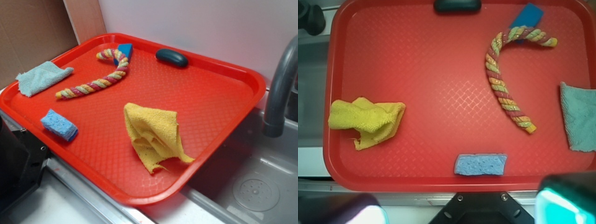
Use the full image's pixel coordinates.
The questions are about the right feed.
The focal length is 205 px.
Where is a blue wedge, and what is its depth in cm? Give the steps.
Pixel: (527, 16)
Opposite edges: (519, 13), (535, 26)
Apparent size = √((535 − 519)² + (26 − 13)²) = 21 px
Real size ≈ 3.4 cm
Distance = focal length × real size ÷ apparent size = 205 × 3.4 ÷ 21 = 33.2 cm
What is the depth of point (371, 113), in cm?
27.8
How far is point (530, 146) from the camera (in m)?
0.311
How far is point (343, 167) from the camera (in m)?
0.302
